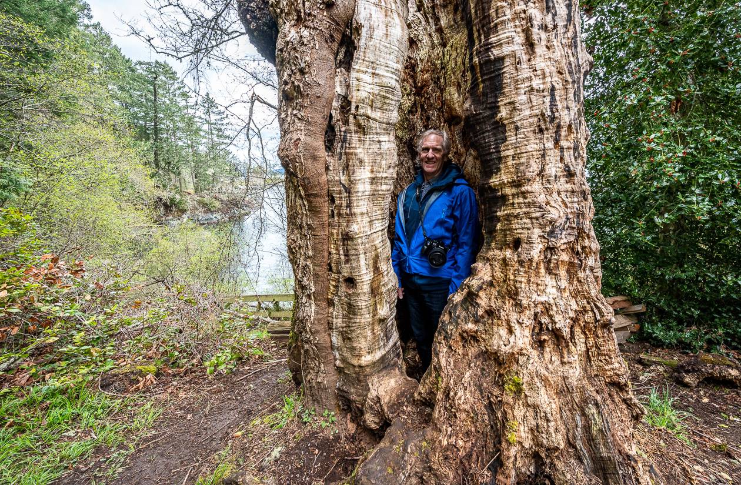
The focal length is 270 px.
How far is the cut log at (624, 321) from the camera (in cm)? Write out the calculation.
Edges: (612, 326), (637, 321)
Actual size ~ 35.8 cm
Size in the image = sqrt((637 - 612)**2 + (326 - 321)**2) = 25 px
Distance from the camera = focal length * actual size / size in the image = 270 * 35.8 / 25 = 386.6 cm
